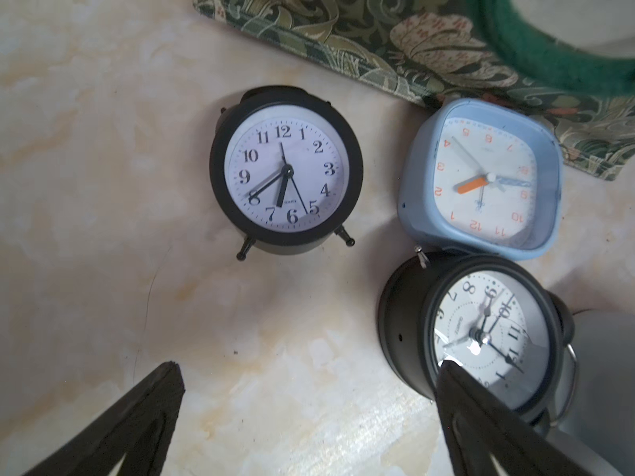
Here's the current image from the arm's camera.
After img = np.fliplr(img), which side of the blue clock at [481, 179] is the small black clock at [286, 171] on, right or left?
A: left B: right
Answer: B
To centre the blue clock at [481, 179] in a zoomed-in view, which direction should the image itself be dragged, right or left?
A: right B: left
Answer: B
If the black bell clock at [485, 333] tows the small black clock at [286, 171] behind it, which way is the pair heading in the image, right or left?
A: right B: left
Answer: A
